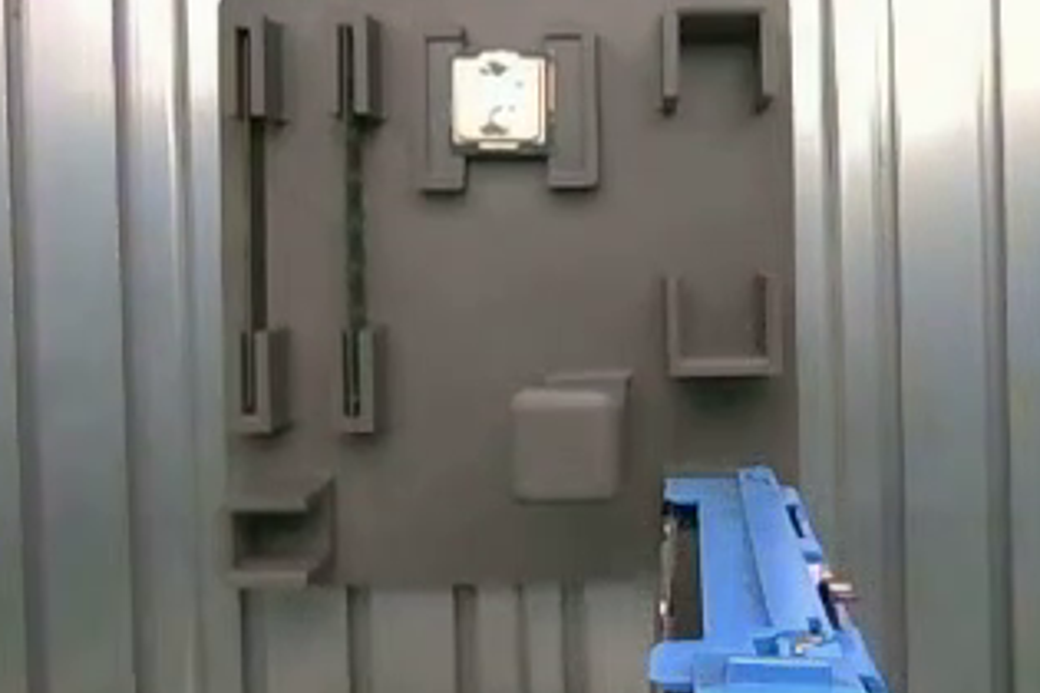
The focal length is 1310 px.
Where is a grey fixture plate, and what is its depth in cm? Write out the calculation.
Location: (513, 285)
Edge pixels: (229, 287), (790, 279)
Size in the image = sqrt((790 - 229)^2 + (287 - 279)^2) = 561 px
True size: about 20.0 cm
Depth = focal length * true size / size in the image = 1310 * 20.0 / 561 = 46.7 cm
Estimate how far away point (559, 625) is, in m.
0.479
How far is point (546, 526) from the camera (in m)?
0.474
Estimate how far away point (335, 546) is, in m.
0.470
